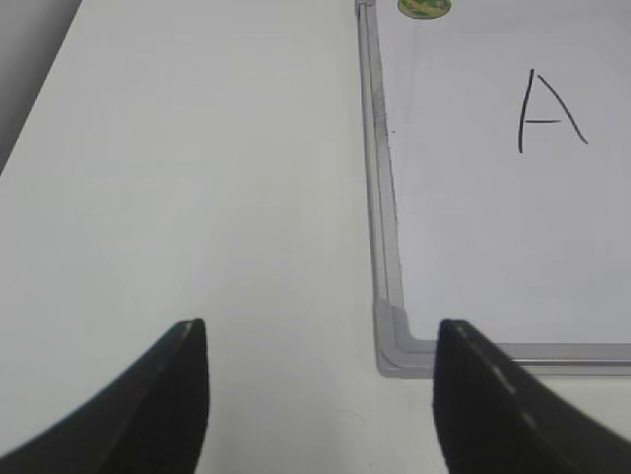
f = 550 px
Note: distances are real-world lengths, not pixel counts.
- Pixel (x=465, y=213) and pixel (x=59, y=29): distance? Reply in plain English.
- Taking depth into account, pixel (x=465, y=213) and pixel (x=59, y=29) are 19.6 in apart.
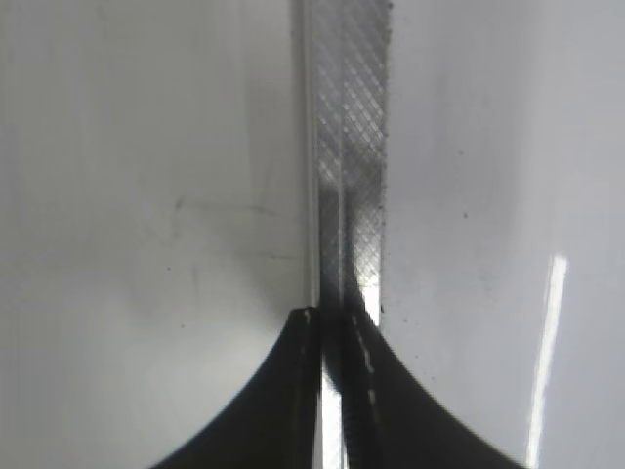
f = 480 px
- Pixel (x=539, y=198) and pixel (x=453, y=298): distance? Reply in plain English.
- Taking depth into account, pixel (x=539, y=198) and pixel (x=453, y=298) are 1.2 in apart.
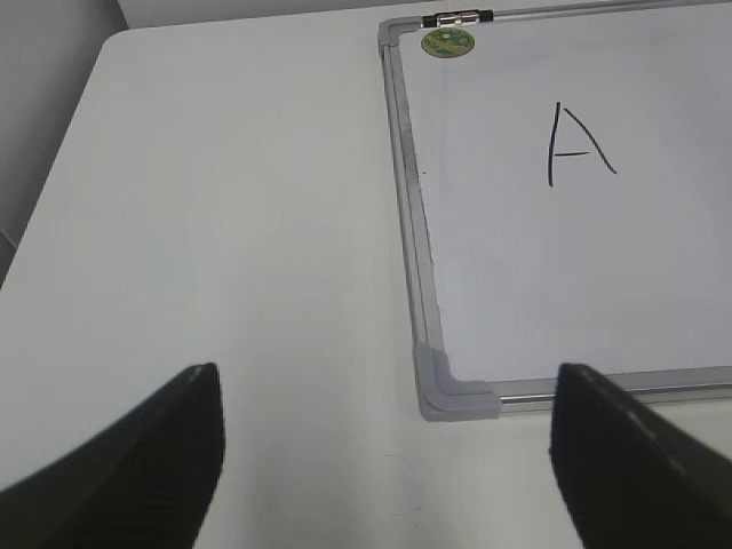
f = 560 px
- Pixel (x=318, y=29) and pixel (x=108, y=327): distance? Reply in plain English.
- Taking depth into account, pixel (x=318, y=29) and pixel (x=108, y=327) are 16.0 in apart.
